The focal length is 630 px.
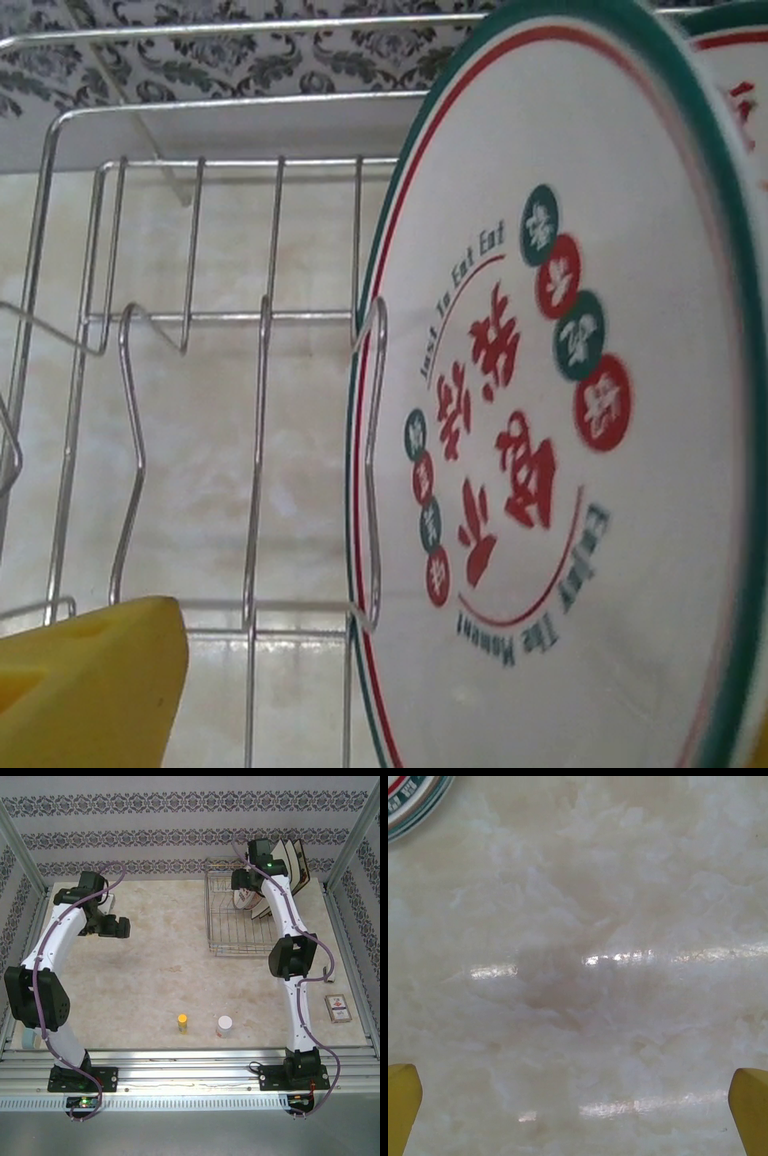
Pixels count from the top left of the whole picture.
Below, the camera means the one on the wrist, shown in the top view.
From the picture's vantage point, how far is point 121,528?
244mm

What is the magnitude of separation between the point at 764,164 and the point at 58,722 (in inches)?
5.47

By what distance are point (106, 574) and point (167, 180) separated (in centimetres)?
16.2

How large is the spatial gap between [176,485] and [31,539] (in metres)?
0.060

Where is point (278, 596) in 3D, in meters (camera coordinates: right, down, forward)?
(-0.038, 0.078, 0.232)

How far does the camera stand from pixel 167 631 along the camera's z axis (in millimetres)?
88

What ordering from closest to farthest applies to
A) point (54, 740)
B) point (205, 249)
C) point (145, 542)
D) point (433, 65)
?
point (54, 740)
point (433, 65)
point (145, 542)
point (205, 249)

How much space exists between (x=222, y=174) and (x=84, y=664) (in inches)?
9.15

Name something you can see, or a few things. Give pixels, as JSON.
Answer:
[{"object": "round white plate", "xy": [551, 416]}]

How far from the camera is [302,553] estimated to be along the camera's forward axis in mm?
234

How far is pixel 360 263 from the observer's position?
0.254 m

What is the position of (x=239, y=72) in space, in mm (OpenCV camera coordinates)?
(-50, -108, 221)

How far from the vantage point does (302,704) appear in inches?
8.79

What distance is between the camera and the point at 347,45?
0.208 m

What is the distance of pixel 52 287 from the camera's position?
10.60 inches

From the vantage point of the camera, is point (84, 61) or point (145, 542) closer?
point (84, 61)

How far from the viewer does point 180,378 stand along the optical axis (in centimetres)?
25.4

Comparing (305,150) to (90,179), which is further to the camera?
(90,179)
